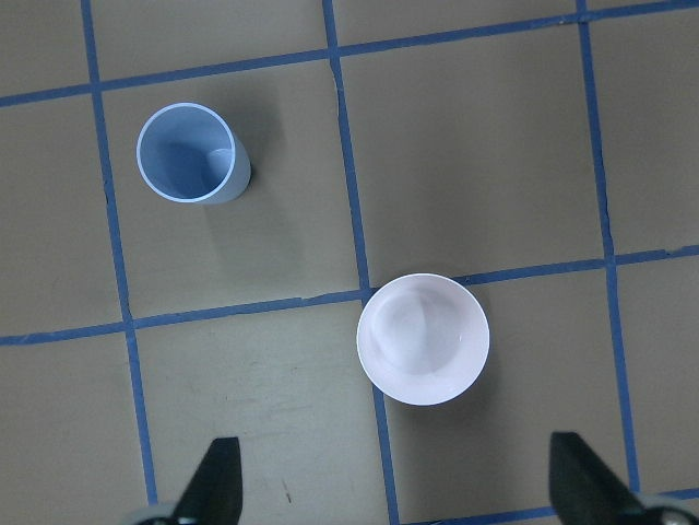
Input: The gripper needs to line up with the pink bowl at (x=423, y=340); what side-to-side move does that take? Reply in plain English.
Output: The horizontal offset in the image from the tool tip to the pink bowl at (x=423, y=340) is 5.5 centimeters to the right.
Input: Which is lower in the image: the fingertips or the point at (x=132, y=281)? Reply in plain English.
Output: The fingertips are lower in the image.
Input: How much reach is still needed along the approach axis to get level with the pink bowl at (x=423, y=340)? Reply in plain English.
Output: Projected onto the approach axis, the distance from the fingertips to the pink bowl at (x=423, y=340) comes to 34.0 centimeters.
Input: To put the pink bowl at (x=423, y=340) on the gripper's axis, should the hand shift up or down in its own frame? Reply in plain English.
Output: In the end effector's frame, pointing straight at the pink bowl at (x=423, y=340) requires the gripper to move down.
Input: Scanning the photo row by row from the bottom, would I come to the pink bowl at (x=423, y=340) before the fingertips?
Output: No.
